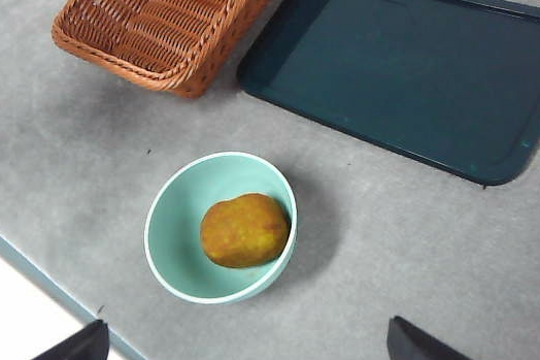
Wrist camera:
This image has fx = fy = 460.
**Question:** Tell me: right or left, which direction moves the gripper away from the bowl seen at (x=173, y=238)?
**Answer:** Right.

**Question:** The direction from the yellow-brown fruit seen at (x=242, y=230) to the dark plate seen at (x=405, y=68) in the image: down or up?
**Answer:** Up.

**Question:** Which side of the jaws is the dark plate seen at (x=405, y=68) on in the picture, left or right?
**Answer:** Right.

